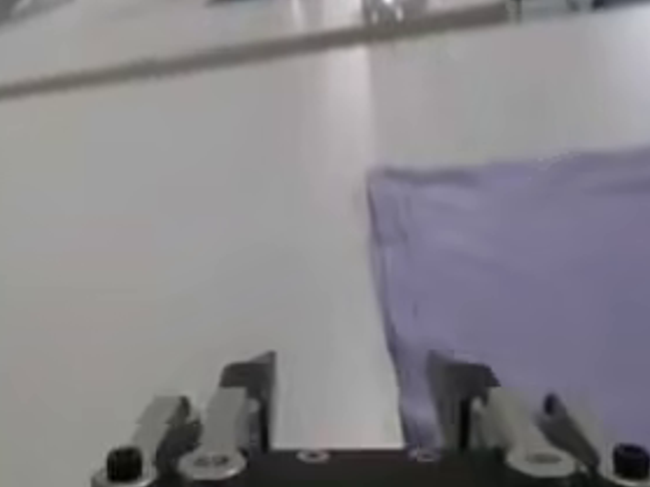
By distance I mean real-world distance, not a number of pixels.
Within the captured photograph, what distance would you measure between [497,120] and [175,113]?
26.3cm

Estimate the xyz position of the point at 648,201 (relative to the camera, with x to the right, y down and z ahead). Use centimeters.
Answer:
(17.8, -2.3, 42.3)

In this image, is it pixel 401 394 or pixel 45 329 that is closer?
pixel 401 394

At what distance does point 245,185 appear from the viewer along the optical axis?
523 millimetres

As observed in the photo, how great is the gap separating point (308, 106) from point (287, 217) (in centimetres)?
15.1

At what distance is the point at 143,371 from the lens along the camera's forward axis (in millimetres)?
396

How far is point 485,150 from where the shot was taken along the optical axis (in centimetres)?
50.8

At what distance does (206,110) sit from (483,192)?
265 mm

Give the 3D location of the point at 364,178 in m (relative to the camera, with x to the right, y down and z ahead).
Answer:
(0.026, -0.044, 0.508)

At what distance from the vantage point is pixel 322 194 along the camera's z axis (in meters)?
0.500

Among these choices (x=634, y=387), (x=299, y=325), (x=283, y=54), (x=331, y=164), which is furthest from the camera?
(x=283, y=54)

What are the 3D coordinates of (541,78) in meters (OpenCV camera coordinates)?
(0.164, -0.126, 0.575)

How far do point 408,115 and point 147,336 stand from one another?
261 millimetres

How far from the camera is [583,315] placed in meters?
0.369

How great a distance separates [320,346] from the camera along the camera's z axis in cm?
39.2

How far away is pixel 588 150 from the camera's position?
1.574 ft

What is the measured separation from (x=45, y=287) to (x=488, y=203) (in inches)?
10.69

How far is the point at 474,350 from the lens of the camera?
1.194ft

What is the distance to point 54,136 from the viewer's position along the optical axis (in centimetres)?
63.2

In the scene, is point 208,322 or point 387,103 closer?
point 208,322

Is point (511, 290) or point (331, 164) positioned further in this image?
point (331, 164)

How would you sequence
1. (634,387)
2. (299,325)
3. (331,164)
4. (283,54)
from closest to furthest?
(634,387), (299,325), (331,164), (283,54)

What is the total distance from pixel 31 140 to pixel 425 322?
15.86 inches
